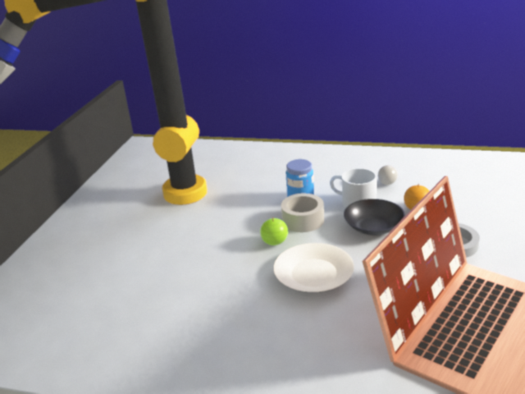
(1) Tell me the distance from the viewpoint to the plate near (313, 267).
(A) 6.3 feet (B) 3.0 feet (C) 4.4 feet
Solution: (C) 4.4 feet
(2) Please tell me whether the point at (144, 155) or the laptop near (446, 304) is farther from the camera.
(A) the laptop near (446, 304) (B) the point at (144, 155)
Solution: (B) the point at (144, 155)
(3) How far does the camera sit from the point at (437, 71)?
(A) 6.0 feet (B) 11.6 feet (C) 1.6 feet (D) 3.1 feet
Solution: (B) 11.6 feet
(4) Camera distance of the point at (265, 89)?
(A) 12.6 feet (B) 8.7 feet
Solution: (A) 12.6 feet
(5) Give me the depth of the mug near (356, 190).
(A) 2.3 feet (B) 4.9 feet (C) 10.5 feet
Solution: (B) 4.9 feet
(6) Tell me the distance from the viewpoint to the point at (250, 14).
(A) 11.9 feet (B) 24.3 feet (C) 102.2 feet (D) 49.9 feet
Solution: (A) 11.9 feet
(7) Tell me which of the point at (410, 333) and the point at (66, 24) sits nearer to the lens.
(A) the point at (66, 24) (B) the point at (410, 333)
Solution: (B) the point at (410, 333)
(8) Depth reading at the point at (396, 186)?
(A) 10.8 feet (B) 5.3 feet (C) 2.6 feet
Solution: (B) 5.3 feet
